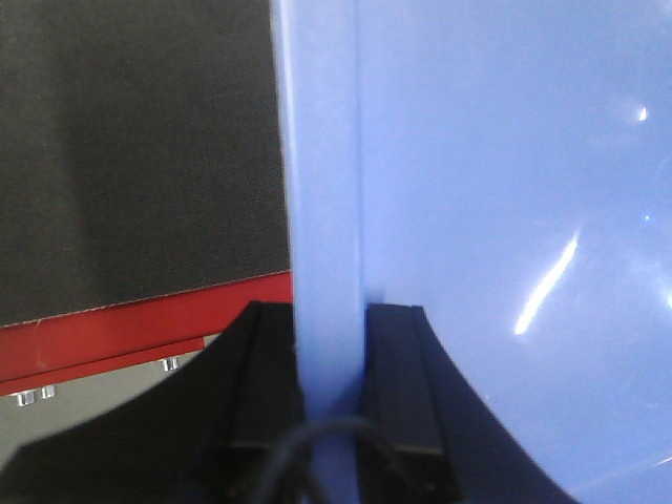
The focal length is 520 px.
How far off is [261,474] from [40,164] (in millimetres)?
304

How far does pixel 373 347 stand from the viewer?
9.2 cm

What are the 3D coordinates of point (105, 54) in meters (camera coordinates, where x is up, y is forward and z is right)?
(0.117, 0.348, -0.145)

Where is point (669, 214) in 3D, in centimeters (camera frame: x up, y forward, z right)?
(0.5, 17.0, 11.2)

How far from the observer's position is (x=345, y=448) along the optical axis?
0.319 feet

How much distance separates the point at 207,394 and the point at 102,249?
26.4cm

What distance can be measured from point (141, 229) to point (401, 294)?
0.710ft

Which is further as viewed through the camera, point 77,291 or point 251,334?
point 77,291

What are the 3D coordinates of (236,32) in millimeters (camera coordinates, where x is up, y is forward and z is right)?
(143, 377, -63)

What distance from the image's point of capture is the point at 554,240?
167 mm

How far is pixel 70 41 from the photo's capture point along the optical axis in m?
0.34

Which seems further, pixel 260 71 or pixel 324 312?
pixel 260 71

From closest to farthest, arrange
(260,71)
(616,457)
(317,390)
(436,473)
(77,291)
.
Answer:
(436,473), (317,390), (616,457), (77,291), (260,71)

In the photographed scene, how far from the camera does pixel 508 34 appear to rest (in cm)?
14.7

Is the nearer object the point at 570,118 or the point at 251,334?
the point at 251,334

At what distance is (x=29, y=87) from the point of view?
0.33 meters

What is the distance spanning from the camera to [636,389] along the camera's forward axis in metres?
0.19

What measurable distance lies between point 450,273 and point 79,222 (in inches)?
9.58

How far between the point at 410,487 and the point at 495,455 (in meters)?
0.01

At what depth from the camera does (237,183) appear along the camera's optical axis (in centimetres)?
34.4

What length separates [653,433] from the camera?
0.20 meters

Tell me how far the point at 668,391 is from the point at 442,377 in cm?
15.0

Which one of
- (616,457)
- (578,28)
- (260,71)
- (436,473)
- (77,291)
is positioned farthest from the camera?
(260,71)
